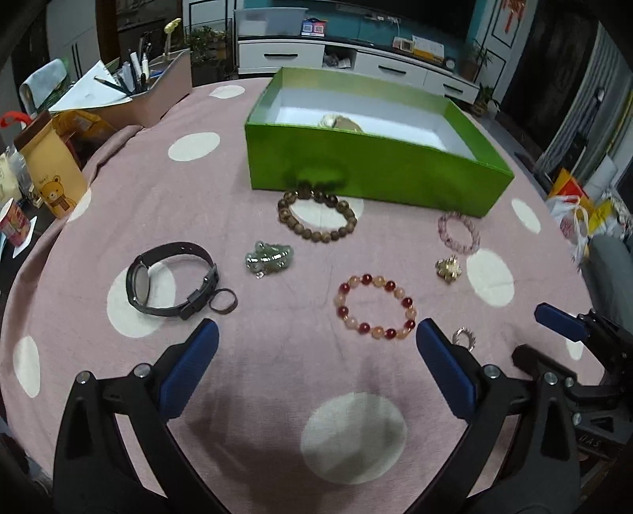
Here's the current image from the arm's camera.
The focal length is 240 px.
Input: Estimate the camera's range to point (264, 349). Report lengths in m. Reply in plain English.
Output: Measured from the camera, point (264, 349) is 0.151 m away.
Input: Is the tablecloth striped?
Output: No, it has large pale dots.
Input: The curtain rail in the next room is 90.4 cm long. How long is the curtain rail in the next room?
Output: The curtain rail in the next room is 90.4 cm long.
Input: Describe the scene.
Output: A table covered with a pink cloth with pale dots holds bracelets, a watch-like band, small ornaments and an open green box. Black gripper jaws with blue pads reach in from the bottom and right. Behind the table is a room with a white cabinet, plants and various household items.
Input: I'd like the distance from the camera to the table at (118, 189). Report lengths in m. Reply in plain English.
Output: Measured from the camera, the table at (118, 189) is 0.214 m away.
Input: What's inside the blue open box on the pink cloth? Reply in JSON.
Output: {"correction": "The open box on the pink cloth is green, not blue.", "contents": "a small pale object"}
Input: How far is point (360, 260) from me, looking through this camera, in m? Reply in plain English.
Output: Seen from the camera, point (360, 260) lies at a depth of 0.198 m.
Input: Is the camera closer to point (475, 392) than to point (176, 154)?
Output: yes
